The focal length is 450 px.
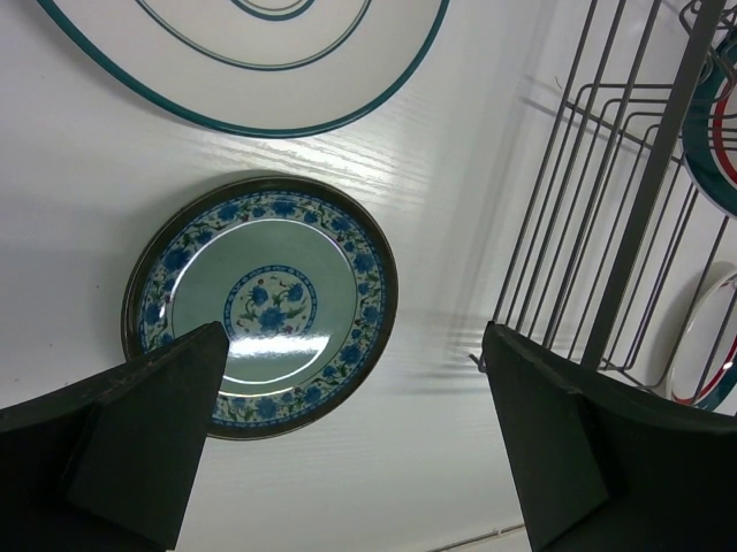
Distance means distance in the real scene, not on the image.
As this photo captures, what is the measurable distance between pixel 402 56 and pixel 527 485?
21.9cm

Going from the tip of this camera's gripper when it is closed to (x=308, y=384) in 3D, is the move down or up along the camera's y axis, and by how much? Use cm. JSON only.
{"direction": "down", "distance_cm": 4.8}

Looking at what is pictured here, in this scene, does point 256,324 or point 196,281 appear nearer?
point 196,281

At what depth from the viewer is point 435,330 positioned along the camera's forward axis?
323 millimetres

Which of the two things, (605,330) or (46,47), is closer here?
(46,47)

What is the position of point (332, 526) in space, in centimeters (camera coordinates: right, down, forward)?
(-3.0, 18.3, 32.9)

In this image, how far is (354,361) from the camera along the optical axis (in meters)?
0.284

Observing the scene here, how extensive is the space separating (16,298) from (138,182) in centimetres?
7.3

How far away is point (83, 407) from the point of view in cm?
7.8

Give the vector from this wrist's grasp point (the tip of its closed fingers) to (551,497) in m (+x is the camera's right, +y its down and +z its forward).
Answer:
(0.044, 0.027, -0.056)

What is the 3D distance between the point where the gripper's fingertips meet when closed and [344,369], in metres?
0.141

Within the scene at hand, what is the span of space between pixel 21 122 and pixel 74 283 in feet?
0.230

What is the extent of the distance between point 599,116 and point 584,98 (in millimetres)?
22

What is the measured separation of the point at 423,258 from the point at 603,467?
232 mm

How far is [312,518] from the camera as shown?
0.317 meters

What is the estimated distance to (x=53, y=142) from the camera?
18.6 centimetres

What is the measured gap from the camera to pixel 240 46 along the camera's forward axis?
208 millimetres

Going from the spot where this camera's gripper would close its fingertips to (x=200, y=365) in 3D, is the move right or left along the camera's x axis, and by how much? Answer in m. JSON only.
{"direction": "left", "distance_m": 0.041}

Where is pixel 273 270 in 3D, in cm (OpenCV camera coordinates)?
(-5.4, -0.3, 24.7)

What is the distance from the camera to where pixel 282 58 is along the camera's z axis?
0.218 metres

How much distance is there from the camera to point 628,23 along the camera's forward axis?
32.9 cm

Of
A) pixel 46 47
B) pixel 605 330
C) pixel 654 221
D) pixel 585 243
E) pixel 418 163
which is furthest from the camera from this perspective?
pixel 654 221

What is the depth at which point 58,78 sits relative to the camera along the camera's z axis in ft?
0.595

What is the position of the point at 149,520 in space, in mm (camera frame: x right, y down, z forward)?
(-48, 53, 96)

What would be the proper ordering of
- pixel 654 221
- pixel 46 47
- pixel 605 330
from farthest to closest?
pixel 654 221
pixel 605 330
pixel 46 47

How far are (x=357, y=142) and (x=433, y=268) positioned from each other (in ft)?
0.332
